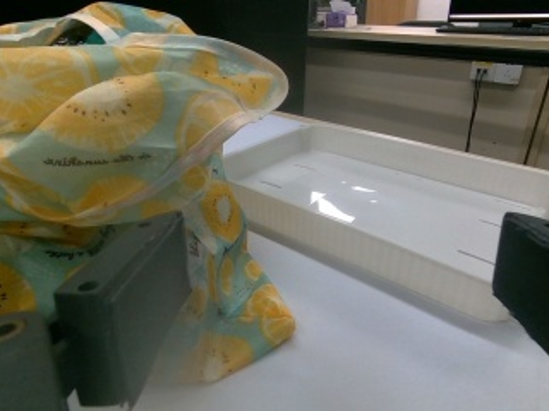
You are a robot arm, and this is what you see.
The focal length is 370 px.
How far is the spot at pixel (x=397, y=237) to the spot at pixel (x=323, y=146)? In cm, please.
21.8 centimetres
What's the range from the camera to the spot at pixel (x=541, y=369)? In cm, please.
20.3 centimetres
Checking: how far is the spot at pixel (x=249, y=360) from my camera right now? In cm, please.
22.6 centimetres
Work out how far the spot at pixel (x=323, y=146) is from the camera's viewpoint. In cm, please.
51.2 centimetres
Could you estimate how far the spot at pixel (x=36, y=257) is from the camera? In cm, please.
18.6 centimetres
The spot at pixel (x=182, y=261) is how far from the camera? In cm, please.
9.3 centimetres
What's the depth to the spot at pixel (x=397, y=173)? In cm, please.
44.0 centimetres
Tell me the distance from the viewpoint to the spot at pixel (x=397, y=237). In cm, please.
32.9 centimetres
